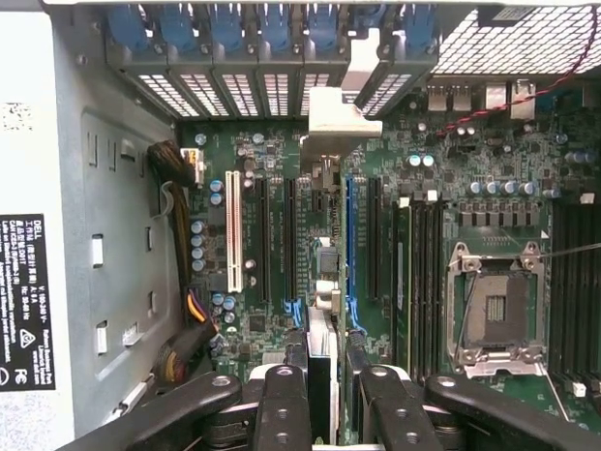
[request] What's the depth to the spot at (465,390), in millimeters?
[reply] 99 millimeters
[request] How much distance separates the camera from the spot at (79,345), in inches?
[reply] 5.7 inches
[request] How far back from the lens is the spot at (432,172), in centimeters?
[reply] 28.4 centimeters
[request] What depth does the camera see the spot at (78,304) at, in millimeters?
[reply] 146 millimeters
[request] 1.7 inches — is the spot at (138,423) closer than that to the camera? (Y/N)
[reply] N
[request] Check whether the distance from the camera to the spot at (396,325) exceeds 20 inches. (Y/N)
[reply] N
